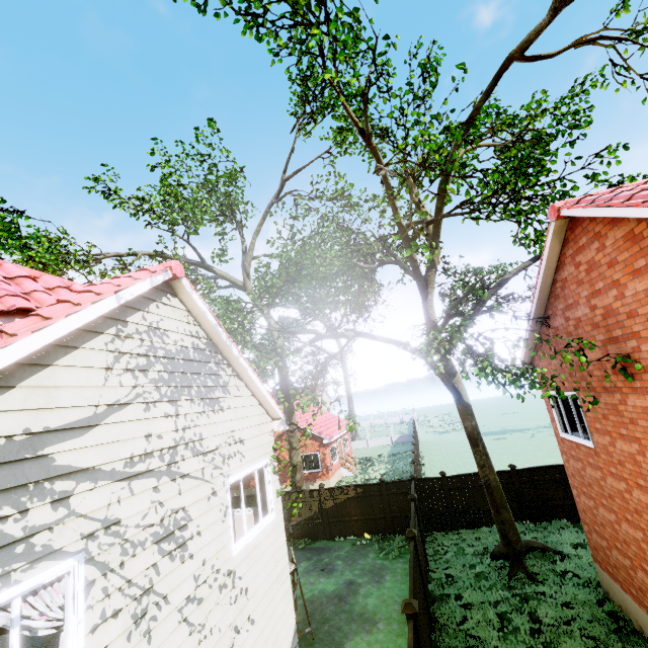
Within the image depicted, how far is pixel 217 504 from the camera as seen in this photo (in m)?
6.15

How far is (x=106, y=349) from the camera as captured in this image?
15.0 feet

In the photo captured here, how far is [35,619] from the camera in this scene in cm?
332

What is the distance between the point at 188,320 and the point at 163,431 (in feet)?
7.23

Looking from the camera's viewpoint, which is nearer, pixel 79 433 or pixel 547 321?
pixel 79 433

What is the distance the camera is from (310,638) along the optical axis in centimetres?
959

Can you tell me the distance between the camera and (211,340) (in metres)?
7.11

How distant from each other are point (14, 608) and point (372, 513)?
1534 cm

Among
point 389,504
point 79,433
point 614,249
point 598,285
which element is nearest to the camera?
point 79,433

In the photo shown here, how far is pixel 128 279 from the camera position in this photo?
16.4 ft

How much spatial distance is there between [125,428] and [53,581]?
1.70m

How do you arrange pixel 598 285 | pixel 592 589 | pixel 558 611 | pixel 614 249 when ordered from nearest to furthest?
pixel 614 249
pixel 598 285
pixel 558 611
pixel 592 589

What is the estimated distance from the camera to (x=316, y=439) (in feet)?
84.2

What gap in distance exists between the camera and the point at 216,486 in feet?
20.5

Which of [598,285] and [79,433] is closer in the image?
[79,433]

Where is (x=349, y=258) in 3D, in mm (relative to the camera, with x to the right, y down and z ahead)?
(1151, -2912, 14445)

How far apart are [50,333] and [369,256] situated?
13382 mm

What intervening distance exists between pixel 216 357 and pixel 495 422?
49.5 metres

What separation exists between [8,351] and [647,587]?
1246cm

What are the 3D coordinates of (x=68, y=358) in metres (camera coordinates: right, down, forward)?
(-3.18, 0.43, 4.03)

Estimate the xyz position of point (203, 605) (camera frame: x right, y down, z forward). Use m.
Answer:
(-1.98, 4.61, 5.30)

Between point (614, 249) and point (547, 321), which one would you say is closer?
point (614, 249)

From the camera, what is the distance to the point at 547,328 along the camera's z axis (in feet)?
30.8
